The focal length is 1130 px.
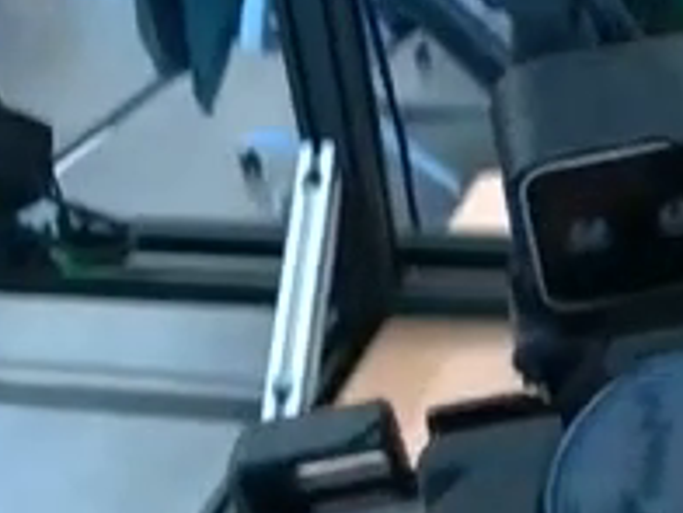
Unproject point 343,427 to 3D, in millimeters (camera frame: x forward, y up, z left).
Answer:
(240, -35, -1)

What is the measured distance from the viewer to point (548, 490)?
0.087 meters

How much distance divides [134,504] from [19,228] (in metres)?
1.200

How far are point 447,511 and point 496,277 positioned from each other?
1.899ft

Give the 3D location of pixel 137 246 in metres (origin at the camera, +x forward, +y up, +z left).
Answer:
(0.767, 0.006, 0.122)

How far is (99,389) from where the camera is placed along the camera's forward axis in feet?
7.216

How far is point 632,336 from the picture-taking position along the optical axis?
0.238m

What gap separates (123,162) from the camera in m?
3.118

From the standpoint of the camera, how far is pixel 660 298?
23.6cm

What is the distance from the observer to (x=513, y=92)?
0.230 m

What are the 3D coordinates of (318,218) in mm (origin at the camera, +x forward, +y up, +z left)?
(621, 20, 9)

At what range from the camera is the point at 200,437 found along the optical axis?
2.004m

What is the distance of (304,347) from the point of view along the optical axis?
60.7 centimetres

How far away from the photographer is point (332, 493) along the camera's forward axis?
24.4cm

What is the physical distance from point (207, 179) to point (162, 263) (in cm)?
220.1

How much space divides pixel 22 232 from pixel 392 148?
0.758ft
